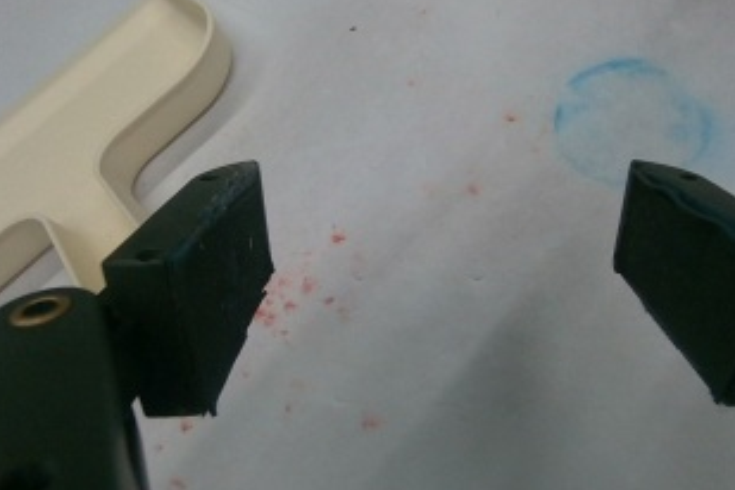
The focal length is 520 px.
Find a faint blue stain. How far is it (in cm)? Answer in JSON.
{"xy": [629, 115], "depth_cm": 16.1}
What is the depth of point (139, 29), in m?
0.256
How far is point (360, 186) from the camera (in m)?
0.175
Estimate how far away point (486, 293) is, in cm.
14.7
